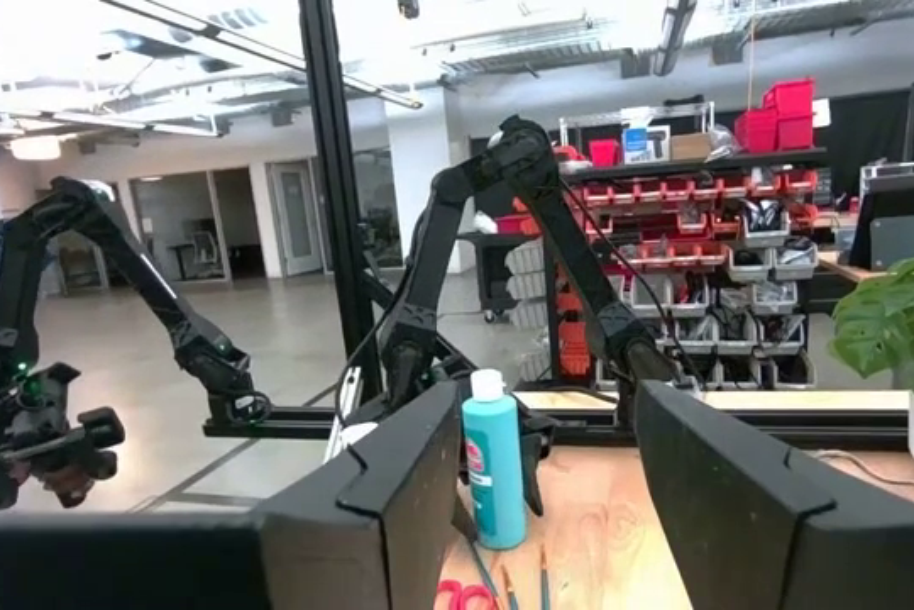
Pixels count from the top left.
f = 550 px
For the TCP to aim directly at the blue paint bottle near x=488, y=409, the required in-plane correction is 0.016 m to the left and 0.220 m down.
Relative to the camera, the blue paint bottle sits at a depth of 0.525 m.
